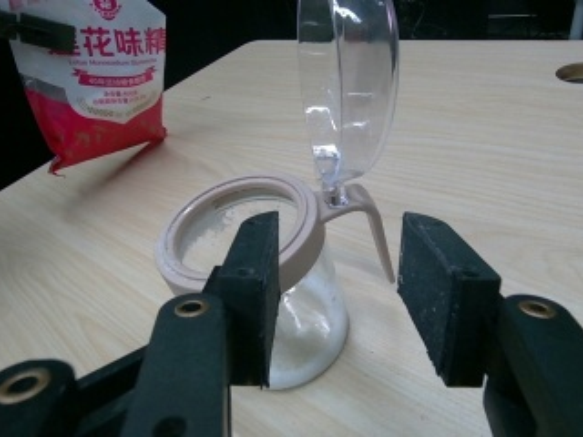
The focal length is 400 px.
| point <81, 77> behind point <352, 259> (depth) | 101 mm |
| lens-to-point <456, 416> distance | 183 mm |
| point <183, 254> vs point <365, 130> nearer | point <365, 130> |
